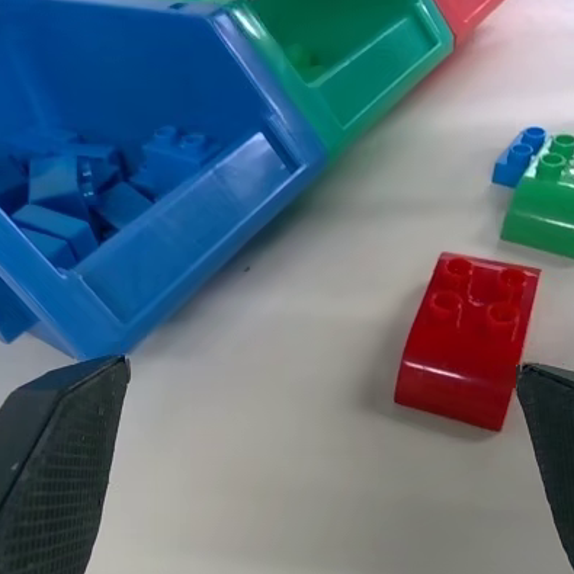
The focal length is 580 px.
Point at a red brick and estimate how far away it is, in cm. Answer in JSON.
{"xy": [468, 336], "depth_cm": 16.6}
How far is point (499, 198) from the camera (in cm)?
24.7
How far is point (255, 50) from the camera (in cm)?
20.7
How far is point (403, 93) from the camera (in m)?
0.258
